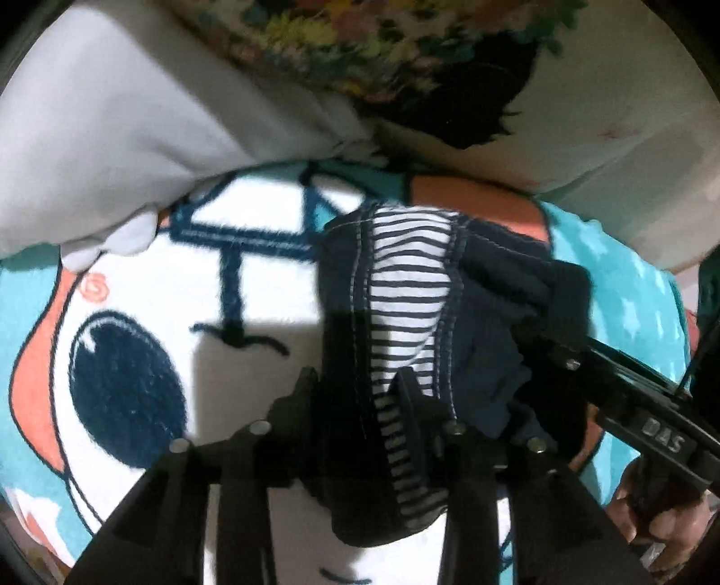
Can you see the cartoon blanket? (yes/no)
yes
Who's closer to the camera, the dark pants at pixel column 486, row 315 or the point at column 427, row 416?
the point at column 427, row 416
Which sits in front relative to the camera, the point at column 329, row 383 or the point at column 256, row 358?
the point at column 329, row 383
